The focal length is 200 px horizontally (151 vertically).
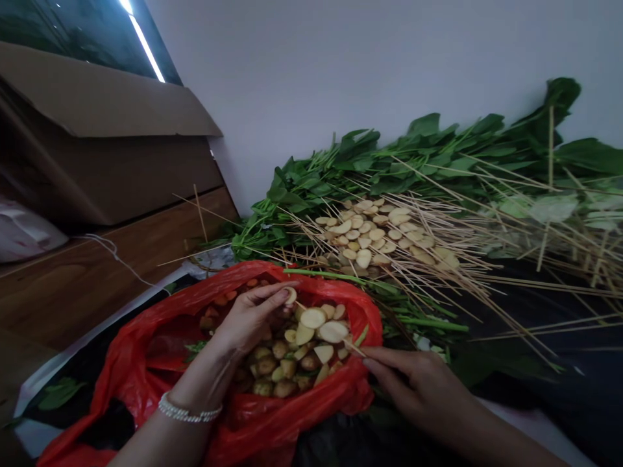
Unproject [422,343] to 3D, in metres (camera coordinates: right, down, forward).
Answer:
(0.161, 0.212, 0.296)

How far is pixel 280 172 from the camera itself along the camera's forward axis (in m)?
0.459

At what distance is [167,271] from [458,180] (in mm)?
716

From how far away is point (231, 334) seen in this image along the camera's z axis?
9.19 inches

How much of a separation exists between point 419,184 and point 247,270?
1.455ft

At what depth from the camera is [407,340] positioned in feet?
0.959

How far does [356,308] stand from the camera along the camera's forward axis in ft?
1.005

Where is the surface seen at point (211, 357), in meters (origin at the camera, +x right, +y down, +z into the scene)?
(-0.113, 0.185, 0.220)

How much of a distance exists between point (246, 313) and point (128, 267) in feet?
1.049

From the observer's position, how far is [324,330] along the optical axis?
0.251m

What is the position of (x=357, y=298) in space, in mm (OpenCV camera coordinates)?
(67, 126, 296)

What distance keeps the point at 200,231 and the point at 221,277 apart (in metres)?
0.238

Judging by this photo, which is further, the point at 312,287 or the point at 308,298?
the point at 308,298

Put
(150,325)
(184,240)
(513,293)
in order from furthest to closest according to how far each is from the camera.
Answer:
(184,240), (513,293), (150,325)

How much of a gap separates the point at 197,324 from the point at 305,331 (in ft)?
0.631

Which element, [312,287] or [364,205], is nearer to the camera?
[312,287]

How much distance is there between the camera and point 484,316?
337 millimetres

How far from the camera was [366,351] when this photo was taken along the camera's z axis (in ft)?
0.747

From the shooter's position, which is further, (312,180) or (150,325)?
(312,180)

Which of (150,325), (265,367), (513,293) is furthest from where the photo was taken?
(513,293)

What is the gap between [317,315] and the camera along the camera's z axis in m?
0.258

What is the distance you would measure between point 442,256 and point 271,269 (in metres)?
0.303

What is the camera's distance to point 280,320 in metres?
0.321
